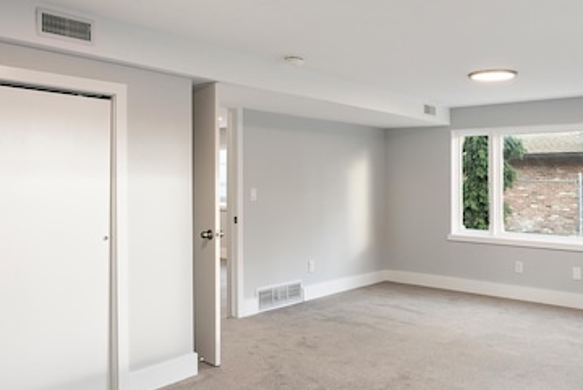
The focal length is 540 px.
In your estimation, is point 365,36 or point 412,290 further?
point 412,290

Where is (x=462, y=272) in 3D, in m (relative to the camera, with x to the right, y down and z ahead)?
(2.06, 0.93, 6.35)

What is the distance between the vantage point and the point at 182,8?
9.55 feet

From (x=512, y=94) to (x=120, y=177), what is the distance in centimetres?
395

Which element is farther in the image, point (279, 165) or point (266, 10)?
point (279, 165)

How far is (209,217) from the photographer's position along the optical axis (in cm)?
392

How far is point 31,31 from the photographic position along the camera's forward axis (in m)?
2.86

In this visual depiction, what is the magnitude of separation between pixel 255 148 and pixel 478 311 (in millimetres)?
2805

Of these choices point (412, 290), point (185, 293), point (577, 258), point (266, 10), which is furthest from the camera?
point (412, 290)

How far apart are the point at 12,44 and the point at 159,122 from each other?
93cm

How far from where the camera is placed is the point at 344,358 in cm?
402

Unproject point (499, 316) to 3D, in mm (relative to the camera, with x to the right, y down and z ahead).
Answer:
(2038, 1184, 5156)

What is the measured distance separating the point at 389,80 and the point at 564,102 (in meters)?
2.16

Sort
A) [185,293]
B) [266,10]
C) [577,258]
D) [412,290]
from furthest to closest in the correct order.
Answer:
[412,290]
[577,258]
[185,293]
[266,10]

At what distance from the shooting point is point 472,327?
4.77 metres

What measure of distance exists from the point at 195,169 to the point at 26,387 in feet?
5.72

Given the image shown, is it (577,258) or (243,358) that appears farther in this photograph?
(577,258)

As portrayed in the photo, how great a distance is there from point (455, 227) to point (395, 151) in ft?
4.14

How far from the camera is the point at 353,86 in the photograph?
15.9 feet

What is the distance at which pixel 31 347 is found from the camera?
9.92ft

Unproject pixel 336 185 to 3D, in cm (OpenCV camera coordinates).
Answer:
(54, -12, 637)

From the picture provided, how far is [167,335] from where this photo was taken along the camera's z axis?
11.8ft

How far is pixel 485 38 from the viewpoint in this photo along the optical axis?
10.8 feet
